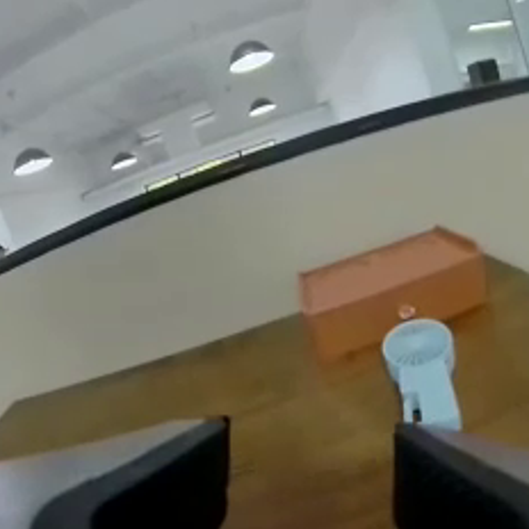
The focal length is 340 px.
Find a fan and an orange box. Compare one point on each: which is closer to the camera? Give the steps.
Fan: at (422, 365), depth ~ 30.6 cm
Orange box: at (393, 293), depth ~ 41.6 cm
Depths: 30.6 < 41.6
Answer: fan
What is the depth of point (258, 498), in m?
0.262
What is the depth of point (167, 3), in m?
3.267
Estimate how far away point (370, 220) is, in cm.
56.7
